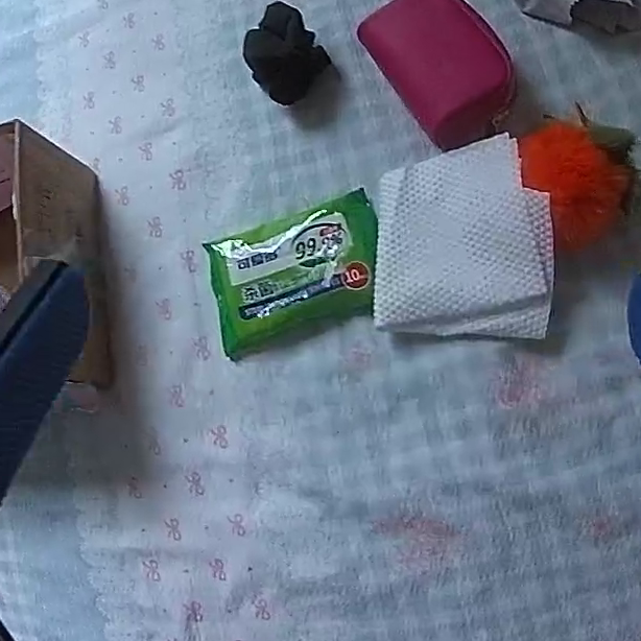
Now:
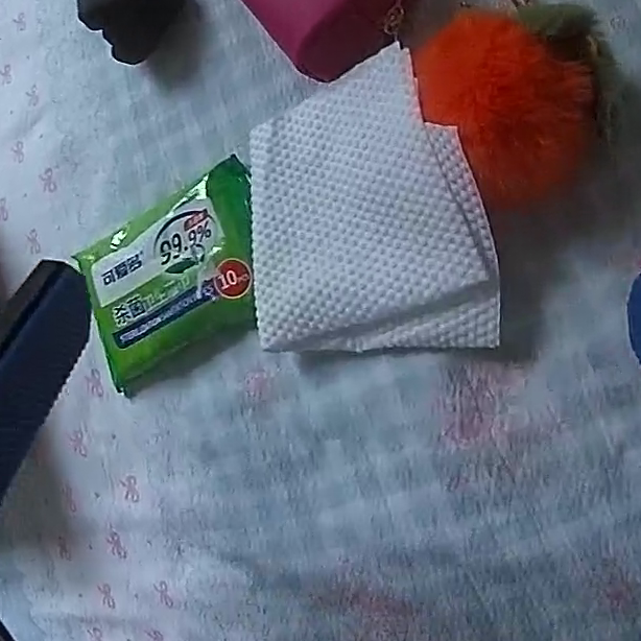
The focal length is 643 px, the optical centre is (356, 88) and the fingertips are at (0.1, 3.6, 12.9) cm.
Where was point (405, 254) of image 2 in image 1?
[494, 271]
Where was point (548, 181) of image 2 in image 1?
[592, 236]
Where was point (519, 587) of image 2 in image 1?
[533, 514]
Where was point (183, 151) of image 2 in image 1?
[314, 179]
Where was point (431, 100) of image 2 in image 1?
[532, 174]
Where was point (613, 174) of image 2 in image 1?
[624, 239]
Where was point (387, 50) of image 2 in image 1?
[500, 137]
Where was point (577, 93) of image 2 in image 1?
[619, 185]
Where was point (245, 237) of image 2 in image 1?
[371, 247]
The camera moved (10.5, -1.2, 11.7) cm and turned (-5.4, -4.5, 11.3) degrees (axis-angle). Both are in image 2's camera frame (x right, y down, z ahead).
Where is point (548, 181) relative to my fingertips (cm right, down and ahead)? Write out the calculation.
Same point in image 1: (592, 236)
Lens distortion: too large to triangulate
Depth ≈ 22.4 cm
Right of the camera ≈ 7.0 cm
Down from the camera ≈ 3.4 cm
From the fingertips = (right, down, depth) - fingertips = (7.0, 3.4, 22.4) - (0.1, 3.6, 12.9) = (6.9, -0.2, 9.5) cm
Between the fingers? no
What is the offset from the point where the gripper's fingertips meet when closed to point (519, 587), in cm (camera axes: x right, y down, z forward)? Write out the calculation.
Same point in image 1: (533, 514)
Lens distortion: too large to triangulate
Depth ≈ 20.0 cm
Right of the camera ≈ 6.8 cm
Down from the camera ≈ 20.7 cm
From the fingertips = (right, down, depth) - fingertips = (6.8, 20.7, 20.0) - (0.1, 3.6, 12.9) = (6.7, 17.1, 7.1) cm
Between the fingers? no
